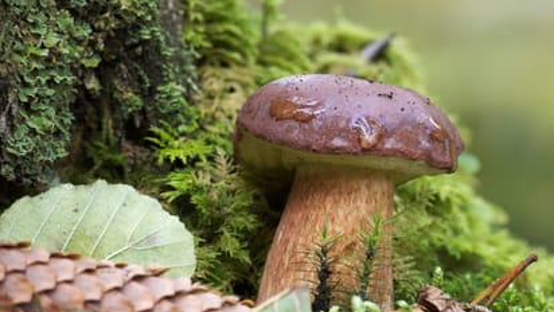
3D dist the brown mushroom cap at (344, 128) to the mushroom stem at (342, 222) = 1.8 in
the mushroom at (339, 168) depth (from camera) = 14.5 in
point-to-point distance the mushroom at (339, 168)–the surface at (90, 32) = 4.1 in
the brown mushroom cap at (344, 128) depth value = 13.3 in
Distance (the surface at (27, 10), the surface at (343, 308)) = 5.9 in
